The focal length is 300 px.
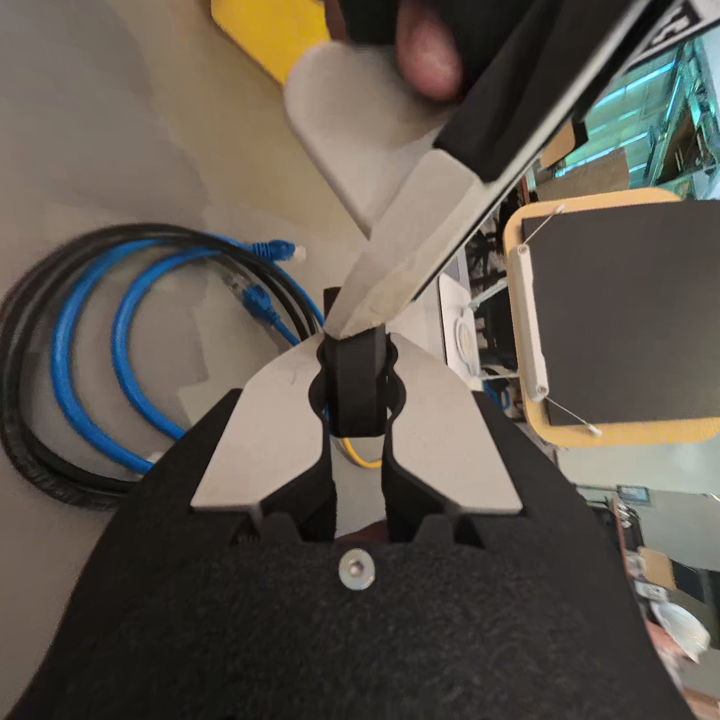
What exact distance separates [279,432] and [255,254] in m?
0.167

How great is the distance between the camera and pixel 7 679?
11.1 centimetres

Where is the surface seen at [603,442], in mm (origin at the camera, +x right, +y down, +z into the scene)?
(314, 106, 389)

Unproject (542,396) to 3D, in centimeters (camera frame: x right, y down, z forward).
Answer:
(23.3, 4.7, 38.6)

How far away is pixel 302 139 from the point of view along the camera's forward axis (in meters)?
0.078

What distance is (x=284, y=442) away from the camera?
76mm

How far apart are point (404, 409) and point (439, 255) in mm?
42

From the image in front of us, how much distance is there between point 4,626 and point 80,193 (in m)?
0.184

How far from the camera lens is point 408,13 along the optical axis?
6.5 centimetres

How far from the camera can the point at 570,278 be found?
0.404 m

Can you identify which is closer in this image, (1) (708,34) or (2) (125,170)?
(2) (125,170)

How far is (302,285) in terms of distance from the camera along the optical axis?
0.260 metres

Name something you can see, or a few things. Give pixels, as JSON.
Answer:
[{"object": "black cable", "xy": [23, 428]}]

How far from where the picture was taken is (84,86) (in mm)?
155

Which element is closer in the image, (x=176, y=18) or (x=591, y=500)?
(x=176, y=18)

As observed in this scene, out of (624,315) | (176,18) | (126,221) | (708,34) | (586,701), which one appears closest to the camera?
(586,701)

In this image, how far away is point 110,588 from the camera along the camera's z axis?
0.050 m

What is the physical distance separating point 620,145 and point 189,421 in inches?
286.39
